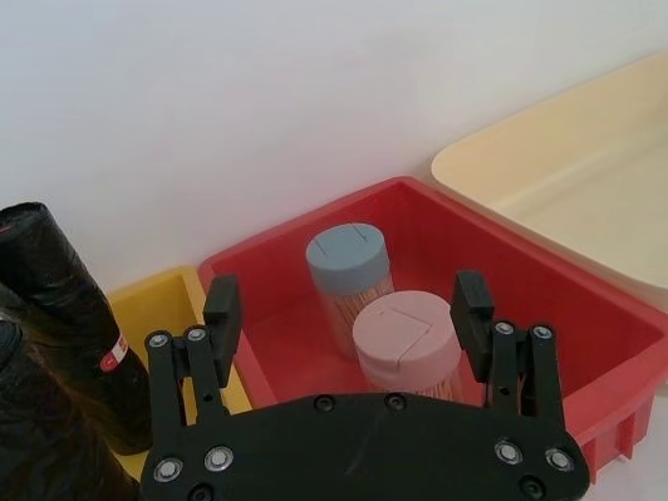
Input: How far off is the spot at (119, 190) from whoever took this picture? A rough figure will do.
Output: 33 cm
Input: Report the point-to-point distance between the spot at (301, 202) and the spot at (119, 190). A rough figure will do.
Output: 13 cm
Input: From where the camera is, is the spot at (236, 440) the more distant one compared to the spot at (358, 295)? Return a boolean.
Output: false
